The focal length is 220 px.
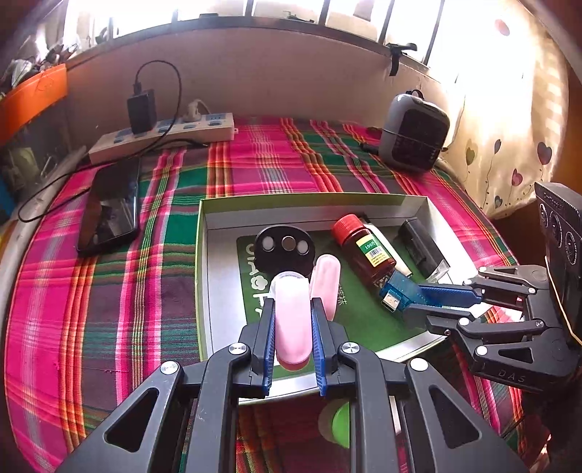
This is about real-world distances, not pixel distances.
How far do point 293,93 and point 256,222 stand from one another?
34.0cm

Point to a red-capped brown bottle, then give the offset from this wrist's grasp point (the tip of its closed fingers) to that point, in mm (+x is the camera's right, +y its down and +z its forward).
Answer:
[364,251], offset (56, -31, 33)

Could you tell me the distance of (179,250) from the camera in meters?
0.17

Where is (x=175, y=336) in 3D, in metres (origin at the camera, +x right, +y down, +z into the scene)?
(-0.079, 0.061, 0.130)

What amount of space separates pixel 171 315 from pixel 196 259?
0.166 feet

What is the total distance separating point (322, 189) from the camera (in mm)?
257

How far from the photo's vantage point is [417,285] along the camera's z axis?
0.16 metres

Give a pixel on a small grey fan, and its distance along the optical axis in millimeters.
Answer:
[415,135], 287 millimeters

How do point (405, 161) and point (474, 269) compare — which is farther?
point (405, 161)

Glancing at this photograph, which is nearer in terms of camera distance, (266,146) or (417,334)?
(417,334)

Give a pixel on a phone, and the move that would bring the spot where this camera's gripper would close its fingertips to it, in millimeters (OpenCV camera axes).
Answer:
(109, 211), offset (-188, -72, 45)

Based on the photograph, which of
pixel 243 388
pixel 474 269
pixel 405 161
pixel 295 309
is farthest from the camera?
pixel 405 161

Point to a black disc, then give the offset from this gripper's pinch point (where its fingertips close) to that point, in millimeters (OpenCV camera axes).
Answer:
(286, 247), offset (-3, -34, 29)

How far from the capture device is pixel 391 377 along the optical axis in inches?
2.51

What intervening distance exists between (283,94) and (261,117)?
0.07 metres

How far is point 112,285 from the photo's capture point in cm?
14.1

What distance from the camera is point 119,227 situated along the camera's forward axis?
0.17 meters

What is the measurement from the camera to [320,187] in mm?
259

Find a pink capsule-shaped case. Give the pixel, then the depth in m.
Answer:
(291, 328), 0.107 m

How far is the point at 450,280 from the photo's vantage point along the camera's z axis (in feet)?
0.64

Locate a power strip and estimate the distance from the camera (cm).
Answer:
(205,130), 28.4 cm

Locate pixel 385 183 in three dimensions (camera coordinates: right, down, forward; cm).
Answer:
(13.8, -9.3, 29.7)

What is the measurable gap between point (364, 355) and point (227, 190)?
21.0 centimetres
